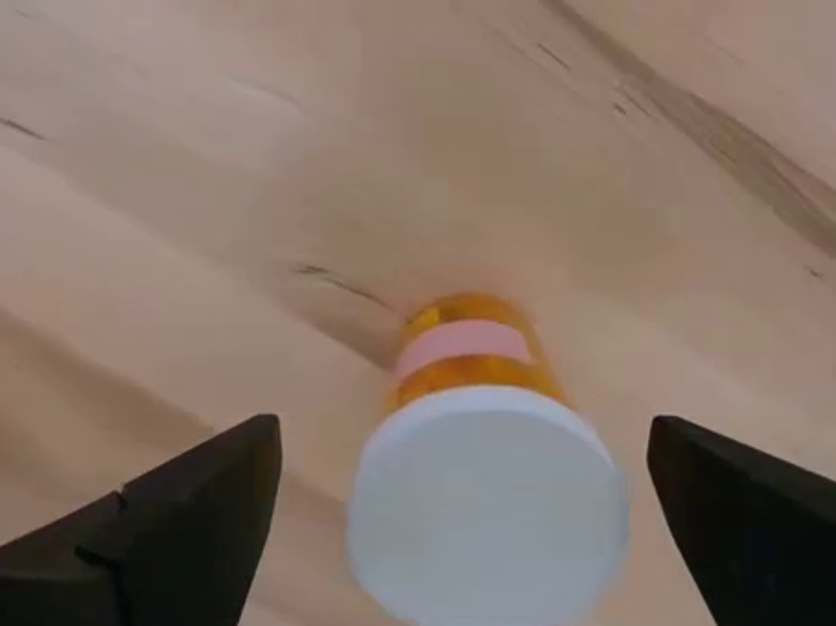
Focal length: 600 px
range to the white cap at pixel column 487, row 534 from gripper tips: 0.02 m
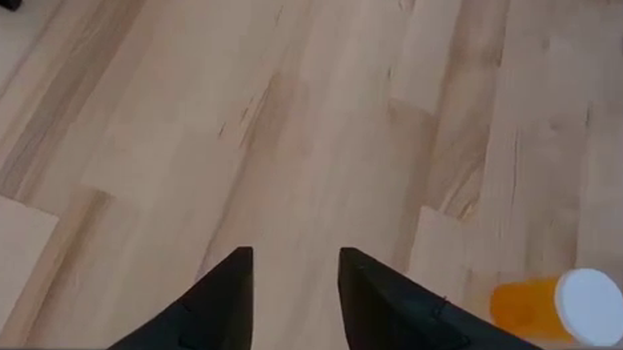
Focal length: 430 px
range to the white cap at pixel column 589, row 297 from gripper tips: 0.24 m
